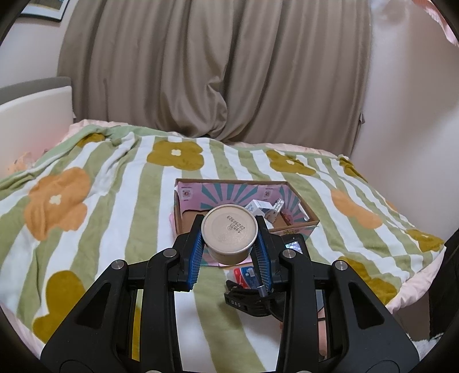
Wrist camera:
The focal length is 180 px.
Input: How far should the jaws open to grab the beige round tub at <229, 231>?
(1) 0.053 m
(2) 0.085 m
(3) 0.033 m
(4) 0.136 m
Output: (3)
